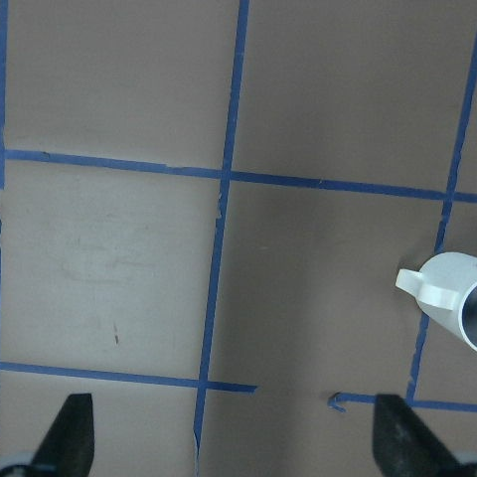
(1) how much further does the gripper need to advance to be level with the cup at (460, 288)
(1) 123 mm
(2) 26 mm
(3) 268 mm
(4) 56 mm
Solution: (3)
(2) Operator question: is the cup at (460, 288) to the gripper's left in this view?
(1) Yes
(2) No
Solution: (2)
